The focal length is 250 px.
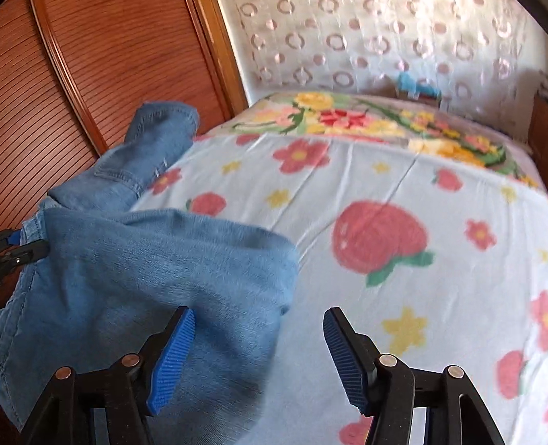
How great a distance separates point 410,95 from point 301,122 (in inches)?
38.38

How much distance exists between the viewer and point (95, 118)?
680mm

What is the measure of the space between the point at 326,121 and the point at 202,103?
1.979 feet

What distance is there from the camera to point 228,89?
4.202 feet

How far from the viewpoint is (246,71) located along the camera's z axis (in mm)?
2097

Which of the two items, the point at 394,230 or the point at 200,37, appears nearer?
the point at 394,230

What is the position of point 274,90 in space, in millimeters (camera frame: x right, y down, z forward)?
(24, -1198, 2136)

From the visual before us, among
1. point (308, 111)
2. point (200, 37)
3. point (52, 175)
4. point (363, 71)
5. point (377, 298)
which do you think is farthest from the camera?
point (363, 71)

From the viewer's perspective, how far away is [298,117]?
125.6cm

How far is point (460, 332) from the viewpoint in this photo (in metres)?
0.217

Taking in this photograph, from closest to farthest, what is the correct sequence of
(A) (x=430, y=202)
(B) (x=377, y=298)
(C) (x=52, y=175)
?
(B) (x=377, y=298) < (A) (x=430, y=202) < (C) (x=52, y=175)

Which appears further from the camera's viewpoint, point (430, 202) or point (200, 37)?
point (200, 37)

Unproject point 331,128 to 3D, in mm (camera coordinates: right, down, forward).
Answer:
(271, -443, 1139)

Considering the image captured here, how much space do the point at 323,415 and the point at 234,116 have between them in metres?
1.436

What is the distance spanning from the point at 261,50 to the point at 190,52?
1145mm

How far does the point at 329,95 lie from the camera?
1.422 m

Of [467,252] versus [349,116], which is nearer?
[467,252]

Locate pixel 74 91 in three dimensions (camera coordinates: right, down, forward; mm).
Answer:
(-611, -449, 566)

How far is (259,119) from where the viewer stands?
1296 millimetres

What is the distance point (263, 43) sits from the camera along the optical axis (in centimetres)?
181.8

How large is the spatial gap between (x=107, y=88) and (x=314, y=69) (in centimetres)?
164.9

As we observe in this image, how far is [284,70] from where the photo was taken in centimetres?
195.2

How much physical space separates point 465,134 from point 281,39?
153.6 cm
